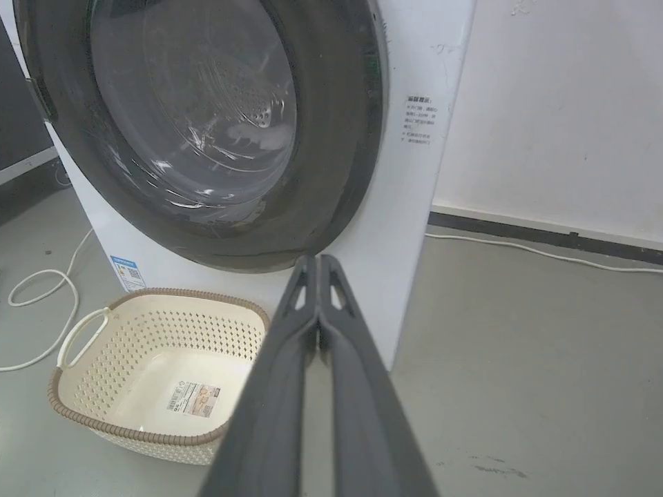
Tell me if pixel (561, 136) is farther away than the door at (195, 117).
yes

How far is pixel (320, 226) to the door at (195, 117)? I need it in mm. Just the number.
252

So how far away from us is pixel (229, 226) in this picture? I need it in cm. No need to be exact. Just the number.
46

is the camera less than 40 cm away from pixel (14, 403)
no

